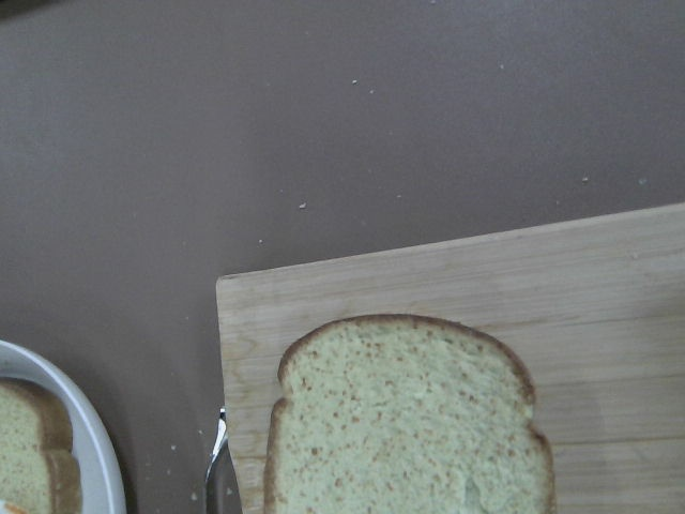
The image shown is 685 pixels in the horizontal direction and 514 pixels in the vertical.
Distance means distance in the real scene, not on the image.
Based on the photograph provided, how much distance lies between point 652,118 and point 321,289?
168 millimetres

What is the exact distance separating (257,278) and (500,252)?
0.382 ft

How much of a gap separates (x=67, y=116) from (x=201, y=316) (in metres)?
0.156

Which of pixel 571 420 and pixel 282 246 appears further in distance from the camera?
pixel 282 246

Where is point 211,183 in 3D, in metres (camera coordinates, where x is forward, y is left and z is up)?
(0.271, 0.072, 0.039)

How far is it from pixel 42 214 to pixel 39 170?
0.028 metres

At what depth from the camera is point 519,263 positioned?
0.217 meters

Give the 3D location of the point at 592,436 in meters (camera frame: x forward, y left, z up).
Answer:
(0.203, -0.103, -0.075)

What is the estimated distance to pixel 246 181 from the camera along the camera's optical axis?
0.267 meters

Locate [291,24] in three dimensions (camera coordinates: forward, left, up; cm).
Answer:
(27.1, 2.8, 12.7)

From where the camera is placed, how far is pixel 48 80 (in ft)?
1.017

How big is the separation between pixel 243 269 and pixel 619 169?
0.186 m

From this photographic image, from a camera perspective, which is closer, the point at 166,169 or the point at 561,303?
the point at 561,303

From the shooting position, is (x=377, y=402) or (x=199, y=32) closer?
(x=377, y=402)

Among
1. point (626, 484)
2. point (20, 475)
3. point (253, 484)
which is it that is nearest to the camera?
point (626, 484)

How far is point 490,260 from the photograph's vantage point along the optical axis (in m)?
0.220

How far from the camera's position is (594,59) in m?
0.229

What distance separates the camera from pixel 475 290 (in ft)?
0.720

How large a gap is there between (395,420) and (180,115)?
0.664 feet

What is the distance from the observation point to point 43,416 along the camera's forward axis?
0.842 feet

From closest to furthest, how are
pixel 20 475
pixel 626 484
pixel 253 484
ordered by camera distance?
1. pixel 626 484
2. pixel 253 484
3. pixel 20 475

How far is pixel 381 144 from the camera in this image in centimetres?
25.0

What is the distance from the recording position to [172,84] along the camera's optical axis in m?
0.285
